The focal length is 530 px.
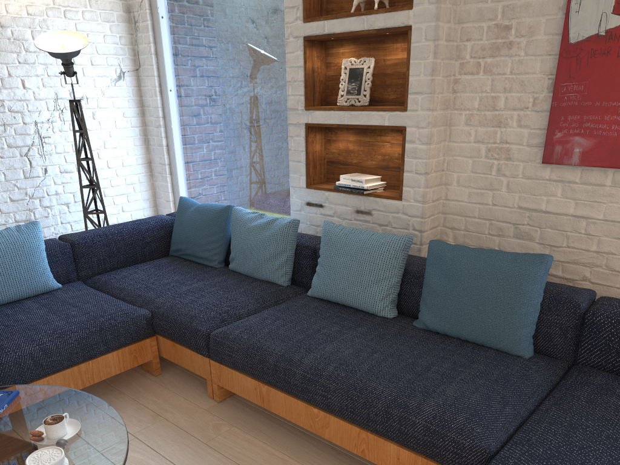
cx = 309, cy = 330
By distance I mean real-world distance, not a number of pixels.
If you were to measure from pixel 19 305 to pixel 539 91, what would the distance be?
2.78 m

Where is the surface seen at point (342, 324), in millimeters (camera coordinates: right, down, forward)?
(153, -31, 2487)

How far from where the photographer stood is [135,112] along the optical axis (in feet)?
14.1

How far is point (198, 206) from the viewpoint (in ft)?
11.3

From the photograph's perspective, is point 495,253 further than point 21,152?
No

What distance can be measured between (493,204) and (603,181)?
0.51m

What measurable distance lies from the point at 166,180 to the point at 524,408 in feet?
11.7

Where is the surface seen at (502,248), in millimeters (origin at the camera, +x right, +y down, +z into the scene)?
(989, -422, 2706)

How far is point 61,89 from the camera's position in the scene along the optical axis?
151 inches

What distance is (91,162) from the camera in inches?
163

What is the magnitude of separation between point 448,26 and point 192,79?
86.8 inches

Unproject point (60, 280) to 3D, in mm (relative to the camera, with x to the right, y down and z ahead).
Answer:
(-1500, -302, 3170)

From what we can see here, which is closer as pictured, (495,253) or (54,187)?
(495,253)

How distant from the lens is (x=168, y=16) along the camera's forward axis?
3931mm

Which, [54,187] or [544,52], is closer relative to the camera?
[544,52]

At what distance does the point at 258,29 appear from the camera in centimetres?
342

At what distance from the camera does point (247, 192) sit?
3.98m

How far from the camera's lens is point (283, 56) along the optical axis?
3357 millimetres

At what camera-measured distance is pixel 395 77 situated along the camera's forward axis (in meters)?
2.80

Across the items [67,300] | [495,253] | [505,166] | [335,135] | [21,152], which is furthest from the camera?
[21,152]

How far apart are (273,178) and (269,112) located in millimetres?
438

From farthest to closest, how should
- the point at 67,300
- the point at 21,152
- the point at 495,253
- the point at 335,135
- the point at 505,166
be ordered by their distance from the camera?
the point at 21,152 → the point at 335,135 → the point at 67,300 → the point at 505,166 → the point at 495,253

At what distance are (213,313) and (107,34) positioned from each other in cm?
273
